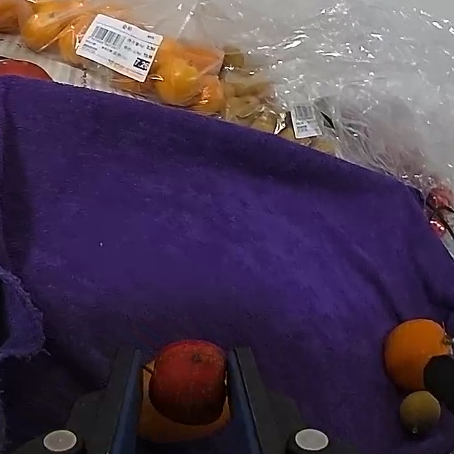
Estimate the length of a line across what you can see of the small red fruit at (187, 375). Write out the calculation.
True size ≈ 2.4 cm
Opposite edges: (187, 340), (187, 424)
Apparent size = 424 - 340 = 84 px
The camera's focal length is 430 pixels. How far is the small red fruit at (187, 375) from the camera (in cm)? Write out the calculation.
Distance from the camera = focal length × true size / apparent size = 430 × 2.4 / 84 = 12.3 cm
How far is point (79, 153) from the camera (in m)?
0.20
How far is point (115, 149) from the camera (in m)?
0.22
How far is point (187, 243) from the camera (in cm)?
21.3
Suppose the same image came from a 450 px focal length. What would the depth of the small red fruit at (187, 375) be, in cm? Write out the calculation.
Distance from the camera = focal length × true size / apparent size = 450 × 2.4 / 84 = 12.9 cm
